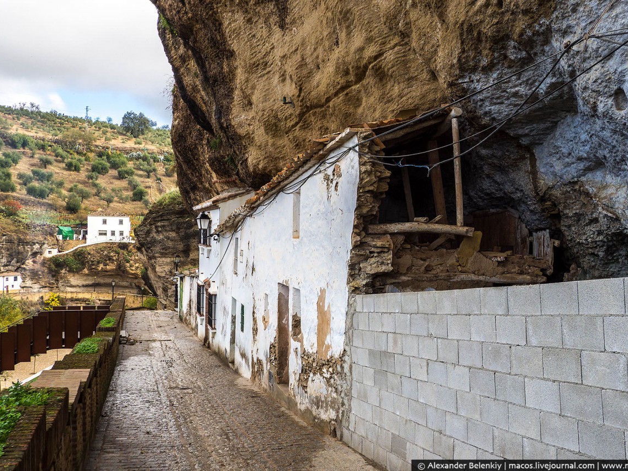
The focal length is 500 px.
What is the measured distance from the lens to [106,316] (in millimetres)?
15567

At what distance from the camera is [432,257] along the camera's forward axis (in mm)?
7417

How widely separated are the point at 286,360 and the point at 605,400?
7.40m

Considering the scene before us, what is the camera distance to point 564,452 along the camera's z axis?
140 inches

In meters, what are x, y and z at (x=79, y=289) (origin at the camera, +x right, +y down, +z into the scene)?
(-21.55, 4.92, 45.68)

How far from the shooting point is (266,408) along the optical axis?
933cm

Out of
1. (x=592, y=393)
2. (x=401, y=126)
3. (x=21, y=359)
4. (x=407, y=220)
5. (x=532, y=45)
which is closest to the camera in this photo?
(x=592, y=393)

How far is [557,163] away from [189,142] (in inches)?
580

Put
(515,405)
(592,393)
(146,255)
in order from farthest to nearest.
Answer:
(146,255) → (515,405) → (592,393)

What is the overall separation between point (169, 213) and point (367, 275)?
92.9ft

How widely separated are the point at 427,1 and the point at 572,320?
17.5 feet

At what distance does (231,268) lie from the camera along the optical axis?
51.8 feet

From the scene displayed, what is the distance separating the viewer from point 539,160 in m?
7.45

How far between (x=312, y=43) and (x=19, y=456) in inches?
349

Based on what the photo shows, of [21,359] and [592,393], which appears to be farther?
[21,359]

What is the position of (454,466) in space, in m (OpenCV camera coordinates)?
(1.34, 2.20, 4.74)

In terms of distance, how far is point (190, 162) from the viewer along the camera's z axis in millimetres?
20335

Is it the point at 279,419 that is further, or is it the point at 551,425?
the point at 279,419

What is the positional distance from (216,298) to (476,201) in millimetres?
11320

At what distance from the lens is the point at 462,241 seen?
7.79 meters

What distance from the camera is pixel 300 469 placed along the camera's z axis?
6101 mm

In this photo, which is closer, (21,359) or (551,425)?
(551,425)

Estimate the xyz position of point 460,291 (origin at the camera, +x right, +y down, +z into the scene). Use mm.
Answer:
(1414, 539, 4815)
